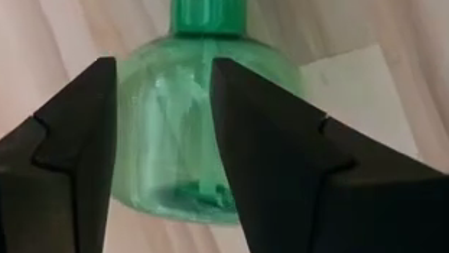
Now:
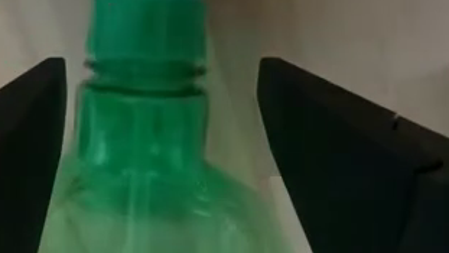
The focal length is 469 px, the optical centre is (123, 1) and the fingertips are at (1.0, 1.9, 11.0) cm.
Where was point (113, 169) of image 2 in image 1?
[195, 25]
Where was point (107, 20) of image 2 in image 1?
out of view
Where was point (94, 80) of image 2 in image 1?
out of view
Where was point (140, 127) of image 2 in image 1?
[209, 3]
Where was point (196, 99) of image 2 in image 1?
out of view
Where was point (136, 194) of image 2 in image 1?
[209, 38]
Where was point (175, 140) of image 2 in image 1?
[229, 11]
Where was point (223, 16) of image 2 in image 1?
out of view
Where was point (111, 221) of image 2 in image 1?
[194, 62]
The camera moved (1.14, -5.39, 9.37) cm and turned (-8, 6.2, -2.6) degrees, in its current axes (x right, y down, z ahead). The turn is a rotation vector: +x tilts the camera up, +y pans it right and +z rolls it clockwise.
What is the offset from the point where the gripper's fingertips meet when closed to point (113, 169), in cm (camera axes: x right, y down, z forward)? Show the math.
Same point in image 1: (195, 25)
Lens distortion: small
Without the rotation = (195, 25) rotated by (8, -6.2, 2.6) degrees = (144, -38)
Shift in y = -38 - 169 = -207 px
Pixels from centre = -38 - 1 = -39 px
Depth = (focal length * move down - pixels from centre * move ahead) / shift = (469 * (-5.39) - (-39) * 9.37) / (-207) = (-2527.91 - (-365.43)) / (-207) = -2162.48 / (-207) = 10.4 cm
Right of the camera = (x - centre x) * depth / focal length = (113 - 123) * 10.4 / 469 = -0.2 cm
Down from the camera = (y - centre y) * depth / focal length = (169 - 1) * 10.4 / 469 = 3.7 cm
From the fingertips = (right, down, depth) - fingertips = (-0.2, 3.7, 10.4) - (1.0, 1.9, 11.0) = (-1.2, 1.8, -0.6) cm
Between the fingers? maybe
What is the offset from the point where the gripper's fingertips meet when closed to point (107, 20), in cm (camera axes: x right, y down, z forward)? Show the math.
Same point in image 1: out of view, so can't triangulate
Estimated depth ≈ 11.0 cm
Right of the camera = (x - centre x) * depth / focal length = (107 - 123) * 11.0 / 469 = -0.4 cm
Down from the camera = (y - centre y) * depth / focal length = (20 - 1) * 11.0 / 469 = 0.4 cm
From the fingertips = (right, down, depth) - fingertips = (-0.4, 0.4, 11.0) - (1.0, 1.9, 11.0) = (-1.4, -1.5, 0.0) cm
Between the fingers? maybe
